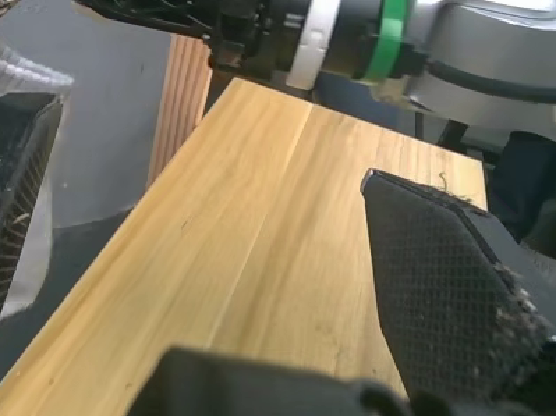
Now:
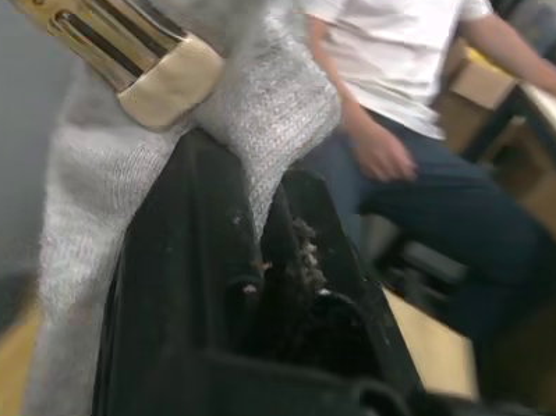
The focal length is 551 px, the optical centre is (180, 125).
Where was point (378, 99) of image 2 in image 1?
out of view
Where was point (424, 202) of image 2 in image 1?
hidden
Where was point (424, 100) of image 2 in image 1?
out of view
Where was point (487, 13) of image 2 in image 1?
out of view
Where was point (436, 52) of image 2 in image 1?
out of view
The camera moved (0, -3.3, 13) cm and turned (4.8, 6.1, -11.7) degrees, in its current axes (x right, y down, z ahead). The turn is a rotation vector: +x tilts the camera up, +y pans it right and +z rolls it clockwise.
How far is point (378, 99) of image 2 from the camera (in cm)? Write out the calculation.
Match in image 1: out of view, so can't triangulate
Estimated depth: about 100.4 cm
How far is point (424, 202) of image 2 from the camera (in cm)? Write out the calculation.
Match in image 1: hidden, so can't triangulate
Estimated depth: about 95.9 cm
